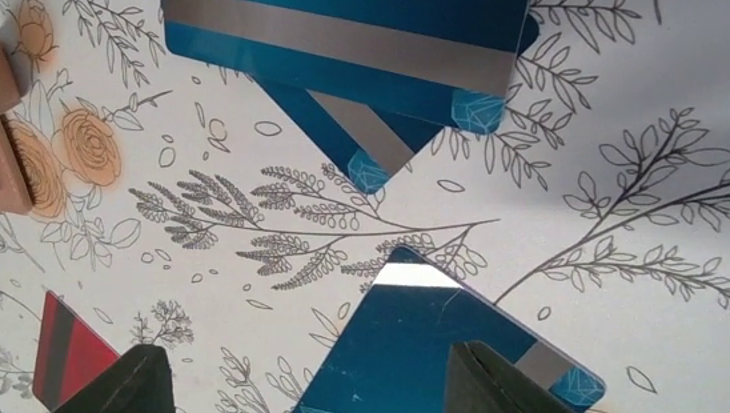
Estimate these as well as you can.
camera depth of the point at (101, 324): 8.5 in
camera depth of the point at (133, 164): 6.6 in
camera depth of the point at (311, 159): 5.4 in
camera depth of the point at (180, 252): 6.9 in
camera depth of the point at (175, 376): 8.1 in
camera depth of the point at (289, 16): 4.8 in
